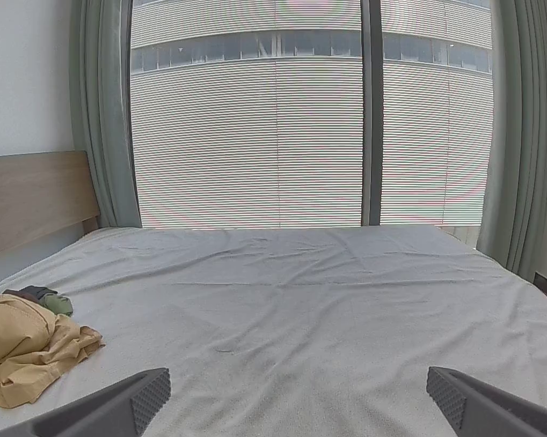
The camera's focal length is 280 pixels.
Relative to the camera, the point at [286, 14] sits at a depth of 1.4m.
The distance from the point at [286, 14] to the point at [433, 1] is 0.9m.
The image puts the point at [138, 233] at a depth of 1.4m.
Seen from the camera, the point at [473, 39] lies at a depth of 1.2m.
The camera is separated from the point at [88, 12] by 1.2m.
